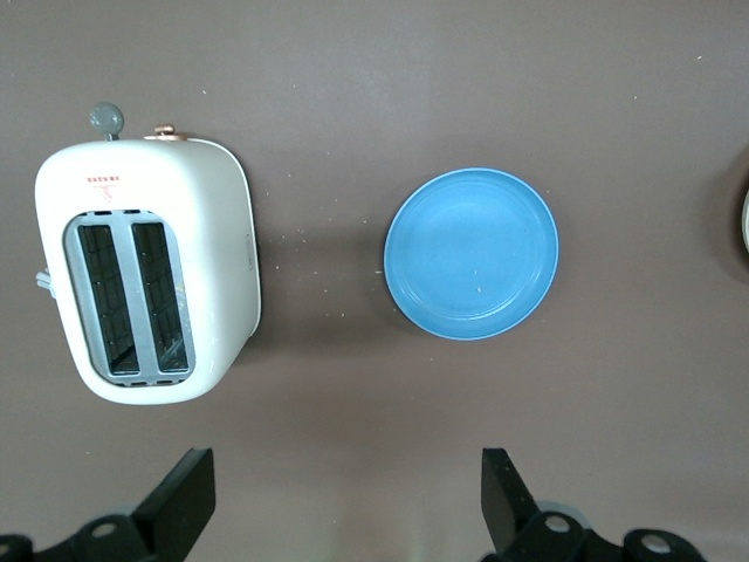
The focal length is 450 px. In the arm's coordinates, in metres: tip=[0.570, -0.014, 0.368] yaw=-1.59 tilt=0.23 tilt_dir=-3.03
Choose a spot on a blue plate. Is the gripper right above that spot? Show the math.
Blue plate: at (472, 245)
Where the gripper would land: (358, 238)
Error right in the image ≈ 0.131 m
Error up in the image ≈ -0.010 m
Image right, in the arm's axes = (cos(yaw), sin(yaw)) = (cos(-1.59), sin(-1.59)) = (-0.019, -1.000)
Image up, in the arm's axes = (-sin(yaw), cos(yaw)) = (1.000, -0.019)
Move = error right · image right + error up · image up = 0.131 · (-0.019, -1.000) + (-0.010) · (1.000, -0.019) = (-0.012, -0.131) m
New position = tip + move = (0.570, -0.014) + (-0.012, -0.131) = (0.558, -0.145) m
Length of the move = √((-0.012)² + (-0.131)²) = 0.132 m
Lined up (within 0.02 m)? 0.132 ≥ 0.02, so no
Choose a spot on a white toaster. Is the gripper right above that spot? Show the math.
White toaster: at (146, 227)
Where the gripper would land: (358, 238)
Error right in the image ≈ -0.174 m
Error up in the image ≈ 0.044 m
Image right, in the arm's axes = (cos(yaw), sin(yaw)) = (cos(-1.59), sin(-1.59)) = (-0.019, -1.000)
Image up, in the arm's axes = (-sin(yaw), cos(yaw)) = (1.000, -0.019)
Move = error right · image right + error up · image up = -0.174 · (-0.019, -1.000) + 0.044 · (1.000, -0.019) = (0.047, 0.173) m
New position = tip + move = (0.570, -0.014) + (0.047, 0.173) = (0.617, 0.159) m
Length of the move = √(0.047² + 0.173²) = 0.179 m
Lined up (within 0.02 m)? 0.179 ≥ 0.02, so no
